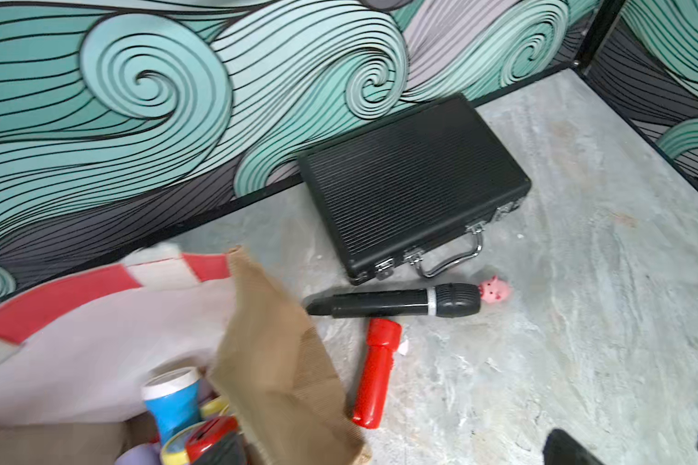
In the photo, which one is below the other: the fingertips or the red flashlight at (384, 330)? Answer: The fingertips appear below the red flashlight at (384, 330) in the photo.
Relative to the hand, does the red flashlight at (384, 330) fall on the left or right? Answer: Easy: left.
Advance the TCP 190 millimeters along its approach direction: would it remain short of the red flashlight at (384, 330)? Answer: yep
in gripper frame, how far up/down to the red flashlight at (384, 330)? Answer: You'd move 160 millimeters down.
